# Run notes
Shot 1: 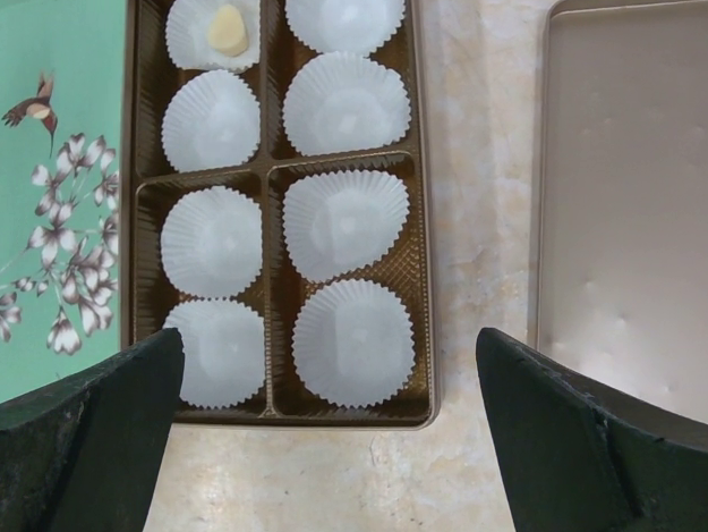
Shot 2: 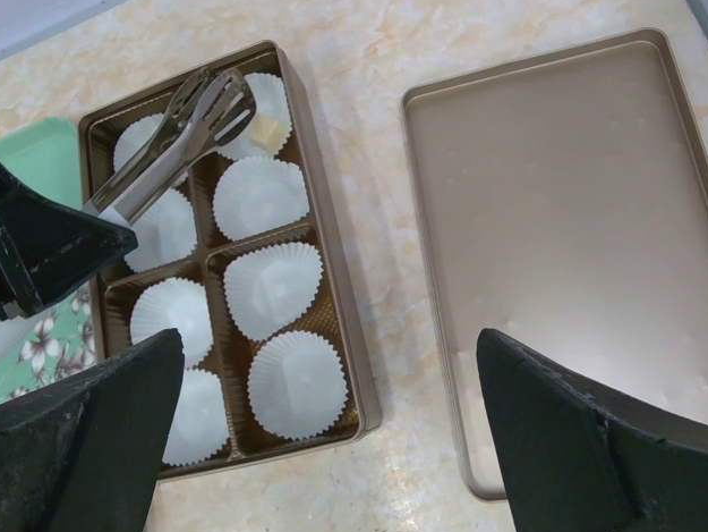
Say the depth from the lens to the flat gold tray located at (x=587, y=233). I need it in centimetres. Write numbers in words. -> Thirty-six centimetres
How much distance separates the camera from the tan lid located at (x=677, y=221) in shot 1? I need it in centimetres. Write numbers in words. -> Thirty centimetres
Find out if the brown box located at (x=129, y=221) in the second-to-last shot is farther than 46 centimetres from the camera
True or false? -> False
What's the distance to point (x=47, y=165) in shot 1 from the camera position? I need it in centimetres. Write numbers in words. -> Forty centimetres
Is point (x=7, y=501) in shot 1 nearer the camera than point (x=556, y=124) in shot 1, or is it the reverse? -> Point (x=7, y=501) in shot 1
